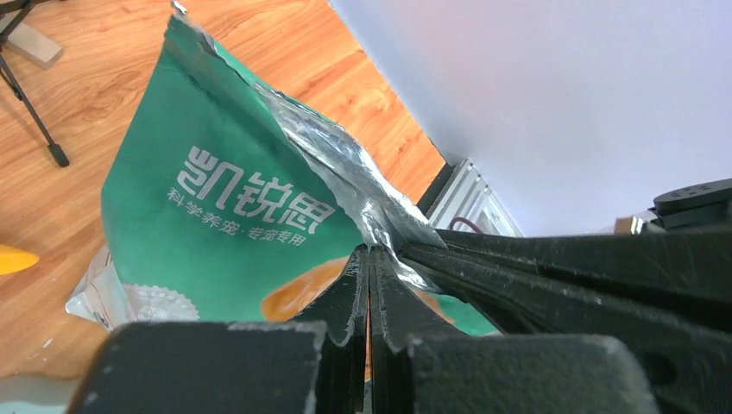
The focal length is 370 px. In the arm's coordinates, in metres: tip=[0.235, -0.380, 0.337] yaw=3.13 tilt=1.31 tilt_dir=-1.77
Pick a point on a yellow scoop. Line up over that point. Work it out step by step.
Yellow scoop: pixel (16, 259)
Going straight down, the gripper lands at: (369, 254)
Gap right in the picture ≈ -0.144 m
Gap up in the picture ≈ 0.027 m
Picture right, in the arm's axes = (cos(yaw), sin(yaw)) = (cos(3.13), sin(3.13)) = (-1.000, 0.012)
Picture up, in the arm's axes = (-sin(yaw), cos(yaw)) = (-0.012, -1.000)
Move = gap right × picture right + gap up × picture up = -0.144 × (-1.000, 0.012) + 0.027 × (-0.012, -1.000) = (0.144, -0.029) m
Goal = tip + move = (0.235, -0.380) + (0.144, -0.029) = (0.379, -0.409) m
Length of the move = √(0.144² + (-0.029)²) = 0.147 m
Lined up already (within 0.02 m)? 0.147 ≥ 0.02, so no
